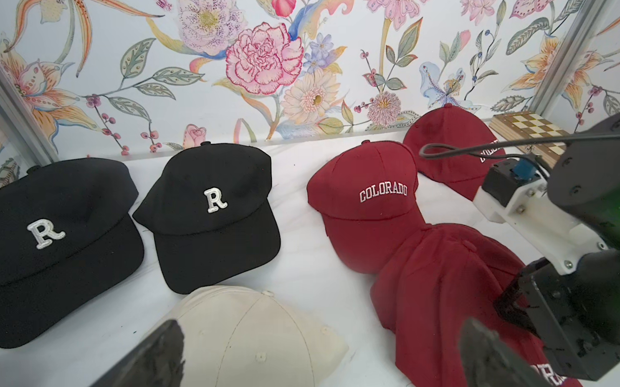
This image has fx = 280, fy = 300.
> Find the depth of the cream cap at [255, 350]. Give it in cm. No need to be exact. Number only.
24
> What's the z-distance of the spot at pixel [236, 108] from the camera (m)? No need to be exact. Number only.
0.60
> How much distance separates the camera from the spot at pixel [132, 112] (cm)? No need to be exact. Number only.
56
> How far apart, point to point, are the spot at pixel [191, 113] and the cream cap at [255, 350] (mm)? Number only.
485
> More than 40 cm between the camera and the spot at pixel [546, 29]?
yep
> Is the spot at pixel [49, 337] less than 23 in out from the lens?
yep
